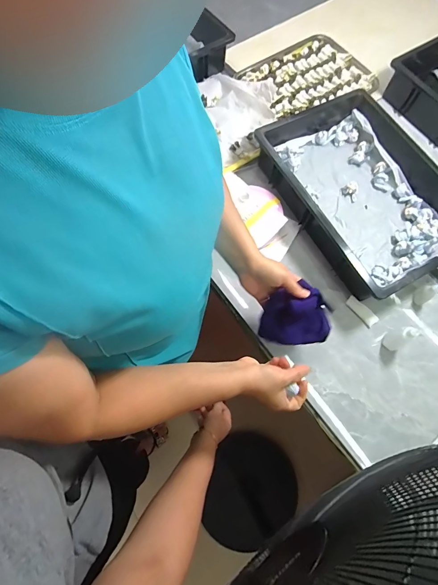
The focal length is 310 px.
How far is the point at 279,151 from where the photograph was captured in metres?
0.723

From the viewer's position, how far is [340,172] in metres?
0.748

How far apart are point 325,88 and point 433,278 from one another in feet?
1.840

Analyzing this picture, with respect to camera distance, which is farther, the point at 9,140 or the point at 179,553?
the point at 179,553

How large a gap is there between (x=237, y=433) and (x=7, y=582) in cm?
118.5

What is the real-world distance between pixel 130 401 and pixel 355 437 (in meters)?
0.428

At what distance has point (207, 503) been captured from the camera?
3.598 feet

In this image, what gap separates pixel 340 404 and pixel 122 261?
0.502m

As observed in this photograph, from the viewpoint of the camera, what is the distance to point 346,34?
934 millimetres

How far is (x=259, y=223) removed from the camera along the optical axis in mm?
638

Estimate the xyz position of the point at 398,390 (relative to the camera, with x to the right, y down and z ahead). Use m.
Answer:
(0.335, 0.183, 0.570)

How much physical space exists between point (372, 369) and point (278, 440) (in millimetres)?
764

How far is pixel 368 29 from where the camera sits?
0.943m

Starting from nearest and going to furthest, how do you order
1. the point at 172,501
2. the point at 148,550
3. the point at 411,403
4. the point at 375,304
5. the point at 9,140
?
the point at 9,140 → the point at 148,550 → the point at 172,501 → the point at 411,403 → the point at 375,304

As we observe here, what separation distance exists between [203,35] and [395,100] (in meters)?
0.538

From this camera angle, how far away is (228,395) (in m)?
0.409

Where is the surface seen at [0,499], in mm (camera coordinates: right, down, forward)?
(-155, 146, 216)

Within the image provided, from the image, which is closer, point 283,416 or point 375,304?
point 375,304

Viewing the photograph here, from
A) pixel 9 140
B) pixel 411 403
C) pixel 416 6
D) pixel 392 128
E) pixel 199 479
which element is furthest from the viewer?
pixel 416 6

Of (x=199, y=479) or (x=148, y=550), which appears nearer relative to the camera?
(x=148, y=550)

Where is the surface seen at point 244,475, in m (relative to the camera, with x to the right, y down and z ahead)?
(0.094, 0.682, 1.137)

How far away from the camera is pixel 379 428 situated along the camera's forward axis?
563mm

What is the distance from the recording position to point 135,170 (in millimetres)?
256
